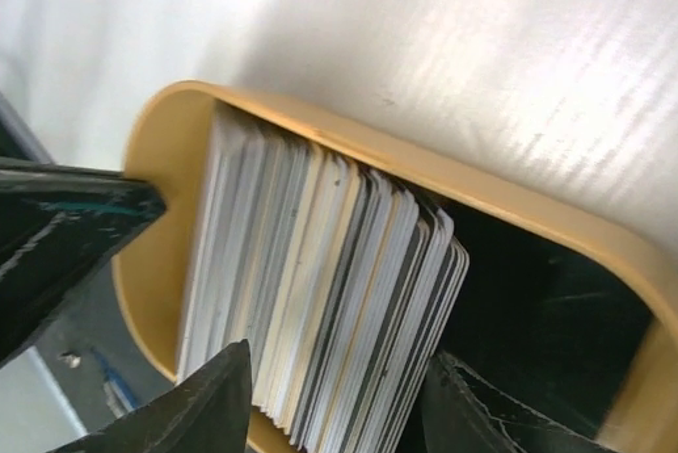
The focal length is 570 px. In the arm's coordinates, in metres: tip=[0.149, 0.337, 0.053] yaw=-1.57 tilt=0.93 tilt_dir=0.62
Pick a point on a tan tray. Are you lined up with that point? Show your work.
Tan tray: at (656, 424)
Going straight down, the gripper lands at: (364, 341)
Offset right in the image ≈ 0.071 m
Offset up in the image ≈ -0.013 m
Image right, in the arm's axes = (cos(yaw), sin(yaw)) = (cos(-1.57), sin(-1.57)) = (0.001, -1.000)
Image up, in the arm's axes = (-sin(yaw), cos(yaw)) = (1.000, 0.001)
Move = offset right × image right + offset up × image up = 0.071 × (0.001, -1.000) + (-0.013) × (1.000, 0.001) = (-0.013, -0.071) m
Goal = tip + move = (0.149, 0.337) + (-0.013, -0.071) = (0.136, 0.266) m
Length of the move = √((-0.013)² + (-0.071)²) = 0.072 m
Lined up (within 0.02 m)? 0.072 ≥ 0.02, so no
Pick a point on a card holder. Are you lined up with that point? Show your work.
Card holder: at (576, 269)
Going straight down, the gripper lands at: (364, 341)
Offset right in the image ≈ 0.048 m
Offset up in the image ≈ 0.021 m
Image right, in the arm's axes = (cos(yaw), sin(yaw)) = (cos(-1.57), sin(-1.57)) = (0.001, -1.000)
Image up, in the arm's axes = (-sin(yaw), cos(yaw)) = (1.000, 0.001)
Move = offset right × image right + offset up × image up = 0.048 × (0.001, -1.000) + 0.021 × (1.000, 0.001) = (0.021, -0.048) m
Goal = tip + move = (0.149, 0.337) + (0.021, -0.048) = (0.170, 0.289) m
Length of the move = √(0.021² + (-0.048)²) = 0.052 m
Lined up (within 0.02 m)? 0.052 ≥ 0.02, so no
